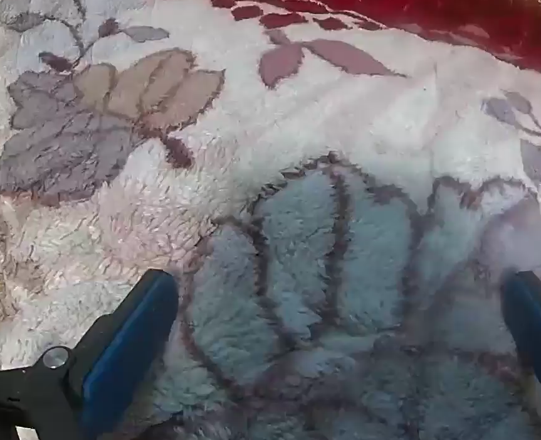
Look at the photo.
Checking: how far is the plush floral blanket at x=192, y=91 from my camera right now?
Answer: 176 millimetres.
The surface at x=501, y=107 — depth?
Answer: 164 millimetres.
